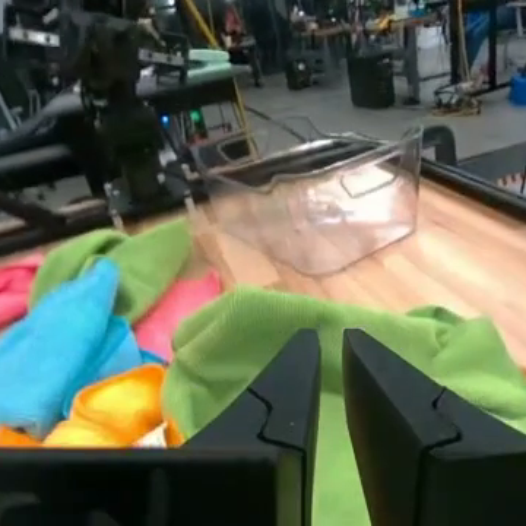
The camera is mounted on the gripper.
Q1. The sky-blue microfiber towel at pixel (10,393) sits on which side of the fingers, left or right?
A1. left

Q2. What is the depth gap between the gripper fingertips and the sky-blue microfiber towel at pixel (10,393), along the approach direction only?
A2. 15.8 centimeters

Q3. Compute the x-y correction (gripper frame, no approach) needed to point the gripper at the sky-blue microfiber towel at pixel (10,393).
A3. left by 19.2 centimeters, down by 12.7 centimeters

